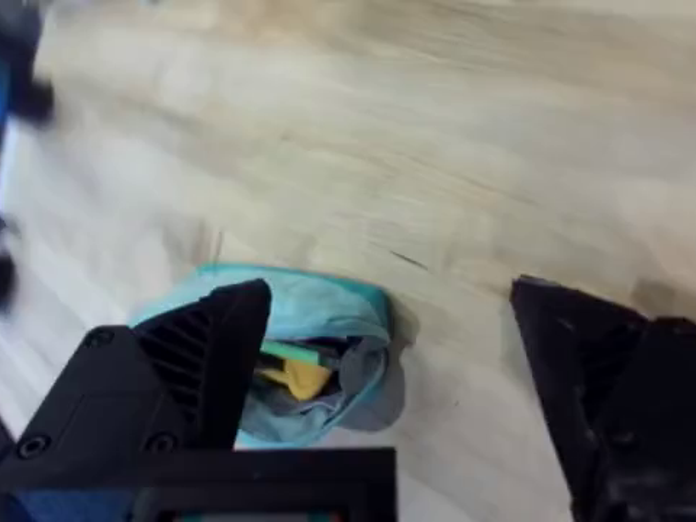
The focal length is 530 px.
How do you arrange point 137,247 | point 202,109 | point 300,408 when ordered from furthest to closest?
point 137,247 → point 202,109 → point 300,408

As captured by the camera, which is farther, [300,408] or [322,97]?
[322,97]

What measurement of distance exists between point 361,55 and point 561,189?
0.204 meters

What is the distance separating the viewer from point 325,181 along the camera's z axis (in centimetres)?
43.3

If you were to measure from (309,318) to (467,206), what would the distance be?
5.00 inches

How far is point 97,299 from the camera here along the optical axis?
26.17 inches

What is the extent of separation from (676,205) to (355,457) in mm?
242

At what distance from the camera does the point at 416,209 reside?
371 millimetres

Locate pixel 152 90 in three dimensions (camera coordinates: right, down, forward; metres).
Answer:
(-0.224, -0.197, 0.626)

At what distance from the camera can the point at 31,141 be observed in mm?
851

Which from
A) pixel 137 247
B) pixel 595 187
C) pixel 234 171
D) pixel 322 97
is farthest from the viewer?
pixel 137 247

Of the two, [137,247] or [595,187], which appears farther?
[137,247]

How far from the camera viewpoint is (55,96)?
80.8 centimetres

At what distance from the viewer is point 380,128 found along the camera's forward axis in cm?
40.1

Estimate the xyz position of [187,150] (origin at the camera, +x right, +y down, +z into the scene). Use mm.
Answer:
(-167, -117, 569)

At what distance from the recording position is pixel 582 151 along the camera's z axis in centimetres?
29.9

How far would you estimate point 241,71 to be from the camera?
1.713 ft

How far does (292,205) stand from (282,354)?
0.441ft

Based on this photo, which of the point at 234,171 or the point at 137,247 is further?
the point at 137,247

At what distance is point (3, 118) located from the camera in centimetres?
79.0

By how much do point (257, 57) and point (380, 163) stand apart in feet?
0.644

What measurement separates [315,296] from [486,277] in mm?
119

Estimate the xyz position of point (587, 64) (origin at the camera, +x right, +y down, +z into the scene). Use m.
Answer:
(0.142, -0.116, 0.302)
